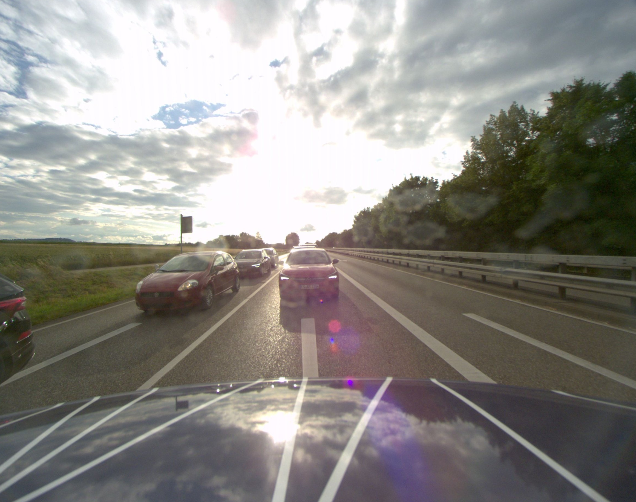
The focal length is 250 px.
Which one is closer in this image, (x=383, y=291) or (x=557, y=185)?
(x=383, y=291)

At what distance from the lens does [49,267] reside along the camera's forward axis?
13.2 m

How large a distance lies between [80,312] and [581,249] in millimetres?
28010

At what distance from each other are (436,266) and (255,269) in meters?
8.43

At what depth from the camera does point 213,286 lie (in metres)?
6.49

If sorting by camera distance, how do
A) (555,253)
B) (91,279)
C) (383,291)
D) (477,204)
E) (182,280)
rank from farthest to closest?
(477,204), (555,253), (91,279), (383,291), (182,280)

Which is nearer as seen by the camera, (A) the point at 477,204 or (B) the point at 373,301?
(B) the point at 373,301

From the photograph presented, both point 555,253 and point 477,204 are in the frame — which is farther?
point 477,204

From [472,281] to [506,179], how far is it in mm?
17605

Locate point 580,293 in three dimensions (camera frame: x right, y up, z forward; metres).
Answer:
(5.48, -0.90, 5.51)

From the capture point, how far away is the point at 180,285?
18.7 feet

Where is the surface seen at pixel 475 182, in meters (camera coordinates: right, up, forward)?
(14.03, 6.15, 23.18)

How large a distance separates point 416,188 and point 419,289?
3602cm

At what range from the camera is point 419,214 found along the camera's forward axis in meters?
40.7

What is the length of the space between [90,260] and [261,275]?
13885 millimetres

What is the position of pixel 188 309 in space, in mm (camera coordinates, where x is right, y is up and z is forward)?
(-2923, -1325, 5447)

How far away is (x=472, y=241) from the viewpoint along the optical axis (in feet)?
94.9

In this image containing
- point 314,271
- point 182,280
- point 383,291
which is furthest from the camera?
point 383,291

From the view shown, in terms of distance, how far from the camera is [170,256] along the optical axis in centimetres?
2669

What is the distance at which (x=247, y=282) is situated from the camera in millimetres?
11705

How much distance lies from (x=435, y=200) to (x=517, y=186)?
69.9 feet

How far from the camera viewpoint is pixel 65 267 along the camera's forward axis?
14.0 metres

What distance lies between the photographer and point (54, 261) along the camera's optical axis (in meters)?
14.4
